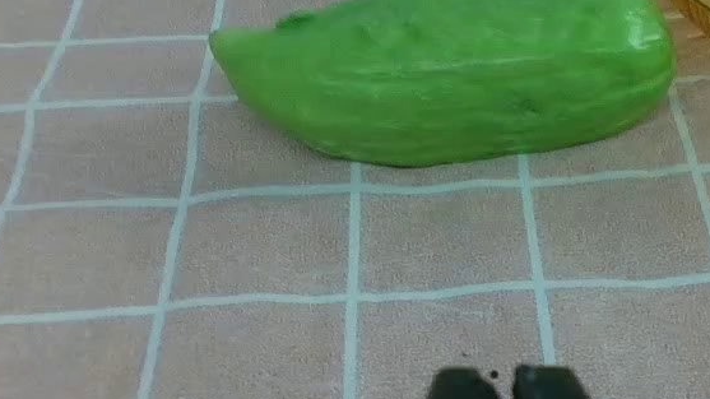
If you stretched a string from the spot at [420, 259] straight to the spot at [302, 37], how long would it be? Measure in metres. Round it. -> 0.06 m.
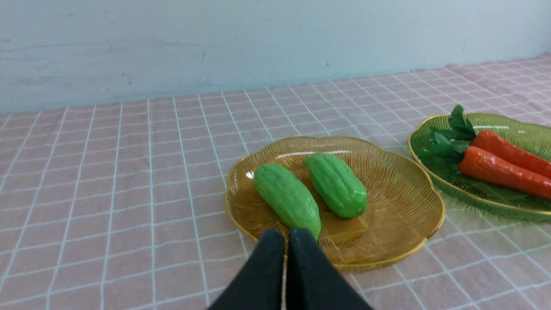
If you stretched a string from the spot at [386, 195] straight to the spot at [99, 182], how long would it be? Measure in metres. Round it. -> 0.37 m.
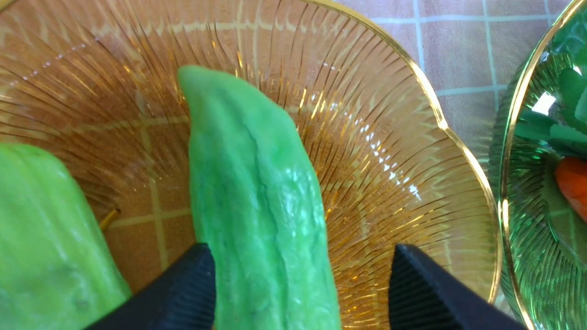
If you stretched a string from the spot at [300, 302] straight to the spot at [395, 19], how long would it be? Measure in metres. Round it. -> 0.16 m.
